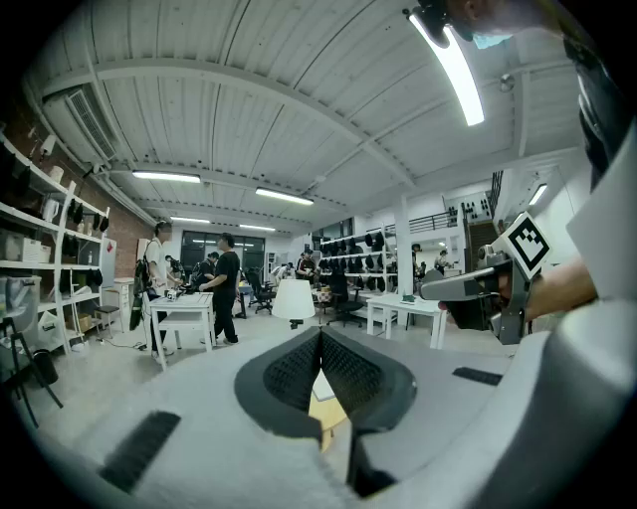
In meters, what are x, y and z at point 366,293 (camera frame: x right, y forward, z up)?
(1.037, 3.067, -0.872)

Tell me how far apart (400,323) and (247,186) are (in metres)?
4.100

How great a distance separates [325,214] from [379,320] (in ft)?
11.590

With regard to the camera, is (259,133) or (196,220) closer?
(259,133)

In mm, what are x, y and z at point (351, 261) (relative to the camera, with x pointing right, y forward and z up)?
(743, 3268, -195)

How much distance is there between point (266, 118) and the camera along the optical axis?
4.732 ft

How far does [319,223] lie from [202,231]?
4.373 metres

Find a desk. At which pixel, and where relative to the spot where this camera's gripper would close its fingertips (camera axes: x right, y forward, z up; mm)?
(184, 309), offset (-1225, 941, -463)

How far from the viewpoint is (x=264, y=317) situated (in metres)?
3.221

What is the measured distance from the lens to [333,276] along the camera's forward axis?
308.7 cm

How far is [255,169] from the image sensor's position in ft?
8.088

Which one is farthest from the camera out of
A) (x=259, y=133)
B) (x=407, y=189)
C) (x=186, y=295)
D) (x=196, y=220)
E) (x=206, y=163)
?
(x=196, y=220)

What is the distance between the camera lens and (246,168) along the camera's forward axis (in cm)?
241.0

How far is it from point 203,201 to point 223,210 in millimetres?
718

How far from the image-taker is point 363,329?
2.652 metres

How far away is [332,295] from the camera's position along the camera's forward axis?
9.470ft

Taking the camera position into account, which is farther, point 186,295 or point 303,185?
point 303,185

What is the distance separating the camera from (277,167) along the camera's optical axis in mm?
2468
